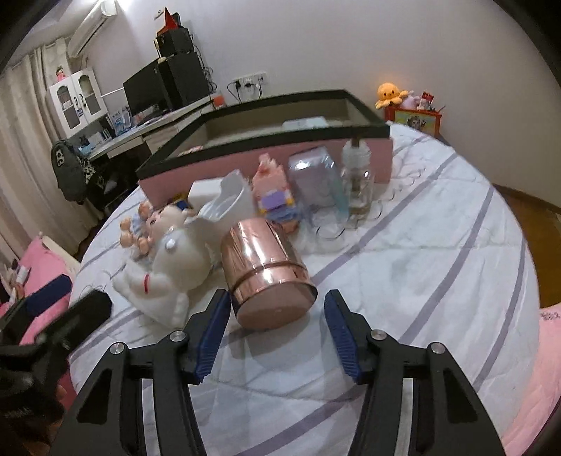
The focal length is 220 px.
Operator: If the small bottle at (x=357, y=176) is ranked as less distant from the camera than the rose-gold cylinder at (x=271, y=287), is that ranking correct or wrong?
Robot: wrong
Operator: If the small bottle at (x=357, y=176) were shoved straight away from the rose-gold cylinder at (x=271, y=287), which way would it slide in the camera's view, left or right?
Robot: right
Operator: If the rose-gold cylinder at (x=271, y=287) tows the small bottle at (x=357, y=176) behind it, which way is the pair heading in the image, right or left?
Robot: left
